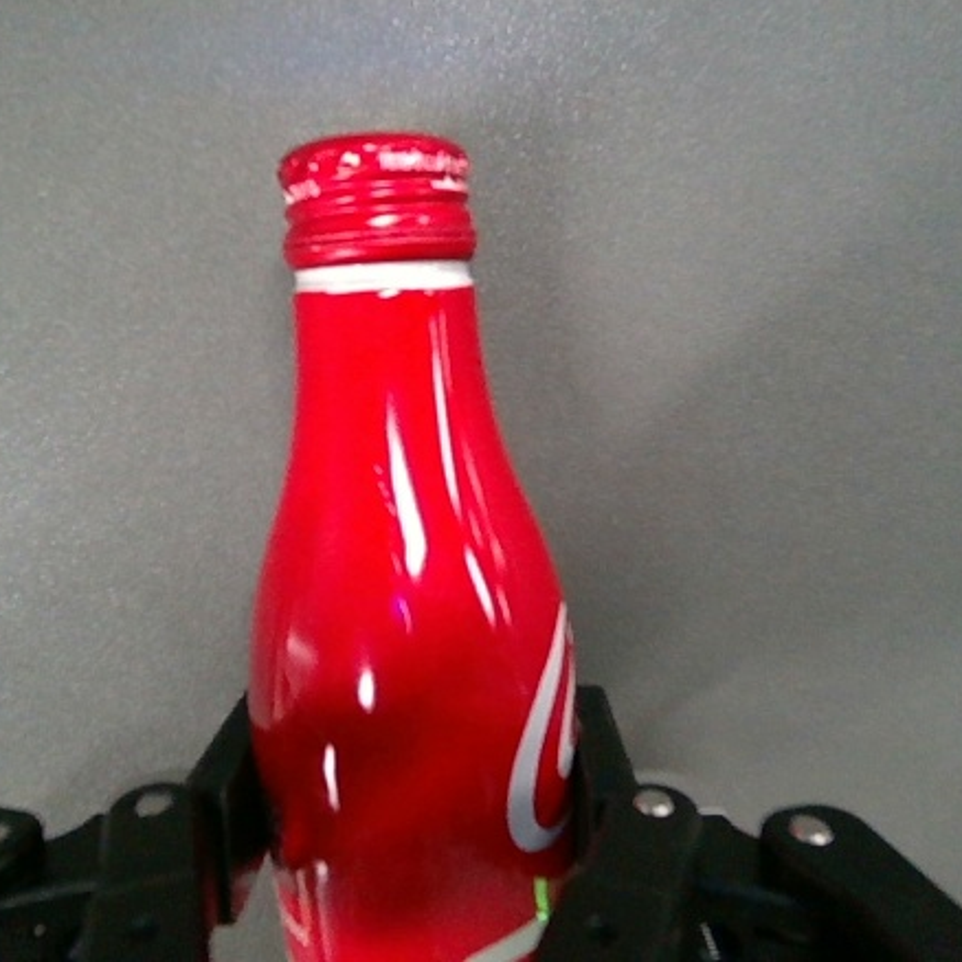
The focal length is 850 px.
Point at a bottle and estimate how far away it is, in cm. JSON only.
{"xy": [411, 681], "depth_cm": 11.7}
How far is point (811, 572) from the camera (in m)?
0.168
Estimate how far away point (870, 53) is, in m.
0.155
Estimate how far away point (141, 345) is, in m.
0.153
